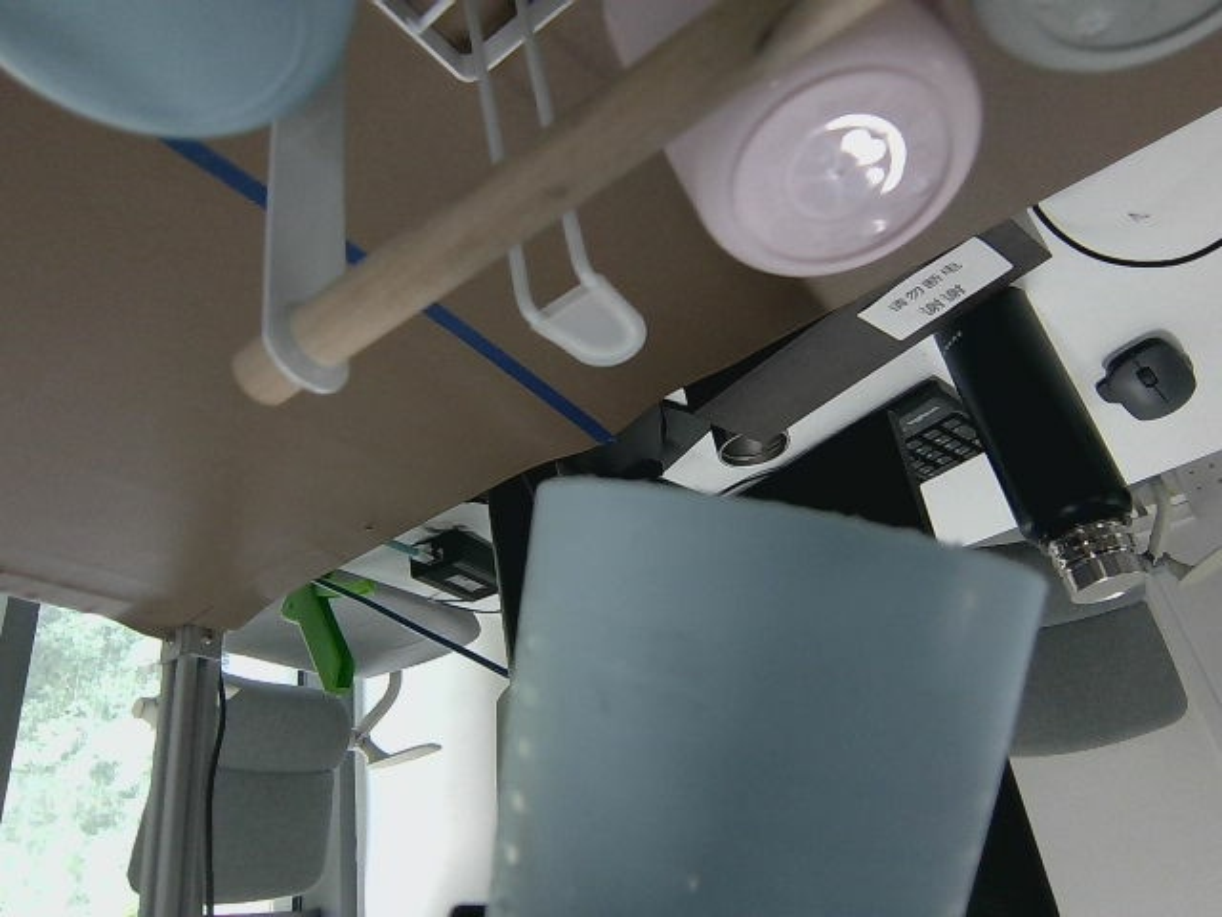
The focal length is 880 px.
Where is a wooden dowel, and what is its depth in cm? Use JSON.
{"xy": [745, 39], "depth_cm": 12.9}
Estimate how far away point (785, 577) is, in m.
0.10
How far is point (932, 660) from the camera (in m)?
0.11
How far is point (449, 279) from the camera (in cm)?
15.8
